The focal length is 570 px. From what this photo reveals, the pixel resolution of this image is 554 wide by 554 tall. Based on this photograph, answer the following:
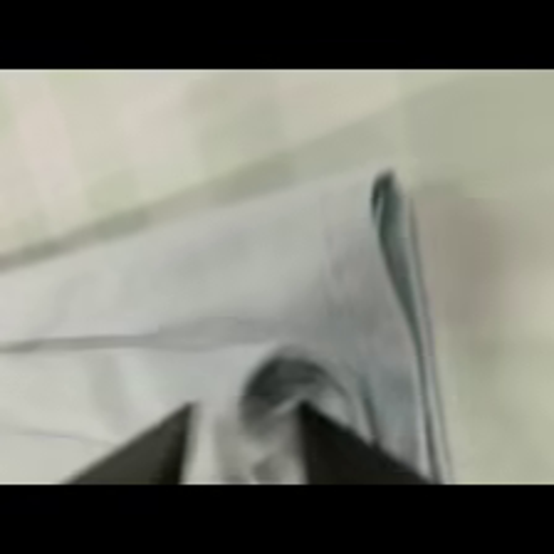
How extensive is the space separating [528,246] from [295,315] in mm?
88

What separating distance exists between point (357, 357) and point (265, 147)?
0.081 meters

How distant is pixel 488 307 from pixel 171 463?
10.0cm

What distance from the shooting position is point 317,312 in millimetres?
210

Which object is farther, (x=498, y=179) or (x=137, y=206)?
(x=137, y=206)

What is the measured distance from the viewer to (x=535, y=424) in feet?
0.536

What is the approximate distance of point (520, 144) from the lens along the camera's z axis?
5.64 inches

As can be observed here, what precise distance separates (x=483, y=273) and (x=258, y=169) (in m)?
0.083

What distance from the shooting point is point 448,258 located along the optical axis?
16.5 centimetres

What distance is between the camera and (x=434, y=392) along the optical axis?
0.187 metres

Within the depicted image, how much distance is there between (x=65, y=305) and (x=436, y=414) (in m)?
0.208

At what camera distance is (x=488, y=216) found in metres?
0.154

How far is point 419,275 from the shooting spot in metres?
0.177

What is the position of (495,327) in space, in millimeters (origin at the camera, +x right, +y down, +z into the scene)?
(73, 6, 162)

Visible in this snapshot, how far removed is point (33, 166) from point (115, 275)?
7.1 centimetres

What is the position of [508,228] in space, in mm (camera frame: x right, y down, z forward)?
(71, -21, 151)

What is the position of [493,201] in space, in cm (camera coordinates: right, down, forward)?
(6.7, -2.8, 15.1)

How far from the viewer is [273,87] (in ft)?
0.600

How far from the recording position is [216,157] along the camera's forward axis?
0.684 ft

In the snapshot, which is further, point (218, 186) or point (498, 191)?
point (218, 186)
